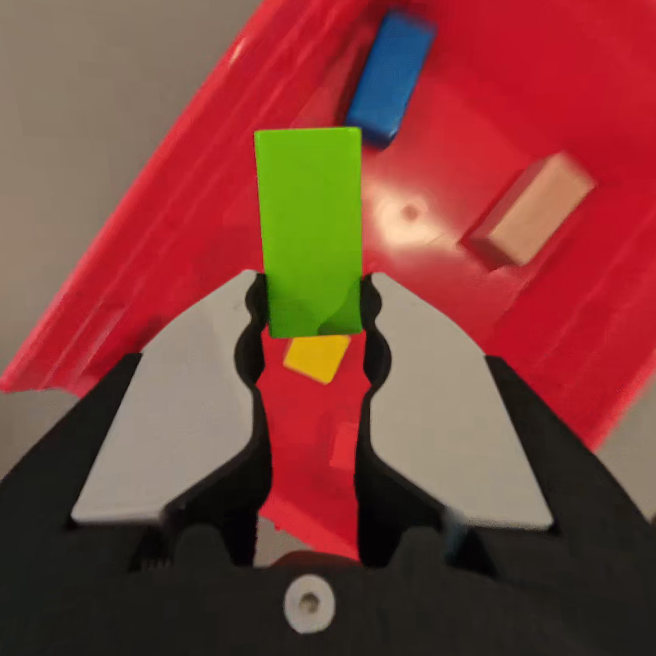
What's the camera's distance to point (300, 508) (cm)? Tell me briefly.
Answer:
Close to 24.0 cm.
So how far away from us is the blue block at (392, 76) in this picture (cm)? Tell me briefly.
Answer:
It's about 22.5 cm away.
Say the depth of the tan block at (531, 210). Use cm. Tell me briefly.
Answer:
About 24.2 cm.
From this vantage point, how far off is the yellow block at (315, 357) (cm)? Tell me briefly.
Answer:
Around 24.2 cm.
